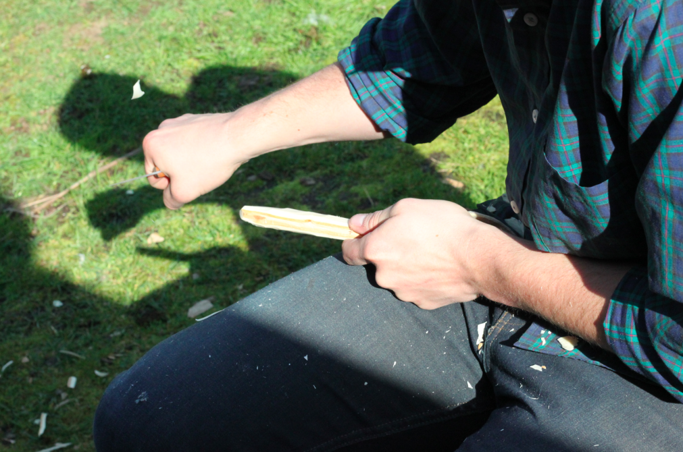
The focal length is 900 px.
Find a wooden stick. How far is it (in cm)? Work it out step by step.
Position in the image: (319, 222)
Opposite edges: (240, 216), (512, 233)
Size in the image = √((512 - 240)² + (233 - 216)²) = 273 px
Real size ≈ 27.0 cm
Depth = focal length × real size / size in the image = 900 × 27.0 / 273 = 89.0 cm
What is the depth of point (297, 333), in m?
0.852
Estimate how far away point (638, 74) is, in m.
0.645
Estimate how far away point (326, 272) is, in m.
0.895
